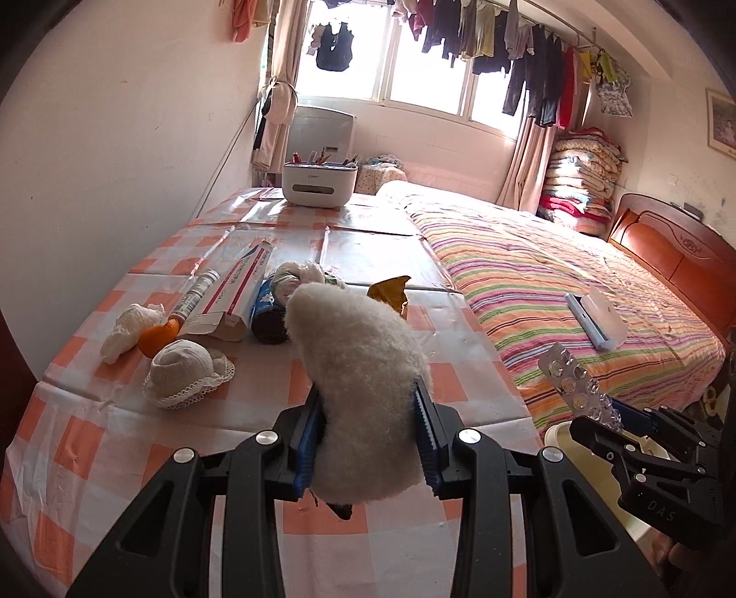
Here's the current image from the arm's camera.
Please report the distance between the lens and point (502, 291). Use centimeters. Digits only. 46.8
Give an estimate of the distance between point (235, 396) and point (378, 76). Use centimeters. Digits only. 277.3
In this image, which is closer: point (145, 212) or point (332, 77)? point (145, 212)
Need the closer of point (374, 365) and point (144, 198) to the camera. point (374, 365)
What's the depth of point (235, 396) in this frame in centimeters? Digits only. 22.1
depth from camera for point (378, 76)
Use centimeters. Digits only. 188.9
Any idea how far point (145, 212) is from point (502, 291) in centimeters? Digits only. 88.9
